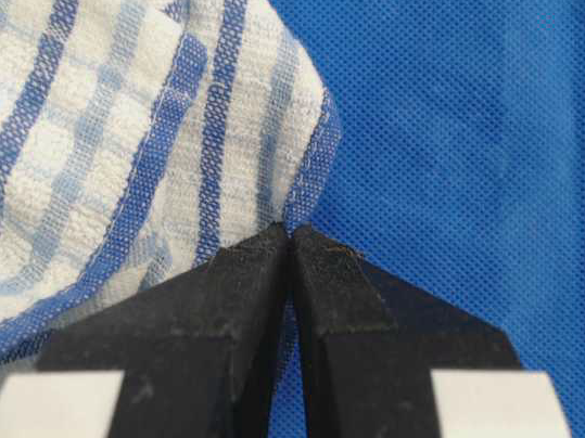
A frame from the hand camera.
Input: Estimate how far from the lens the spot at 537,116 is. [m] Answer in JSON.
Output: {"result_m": 0.173}
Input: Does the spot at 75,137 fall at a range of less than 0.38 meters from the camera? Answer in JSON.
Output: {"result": true}
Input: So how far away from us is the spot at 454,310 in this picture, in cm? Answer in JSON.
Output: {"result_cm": 10.0}
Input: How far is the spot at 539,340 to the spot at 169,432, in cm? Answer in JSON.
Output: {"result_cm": 12.7}
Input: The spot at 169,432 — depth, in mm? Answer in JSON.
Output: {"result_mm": 69}
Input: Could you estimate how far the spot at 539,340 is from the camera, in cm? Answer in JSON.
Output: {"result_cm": 17.2}
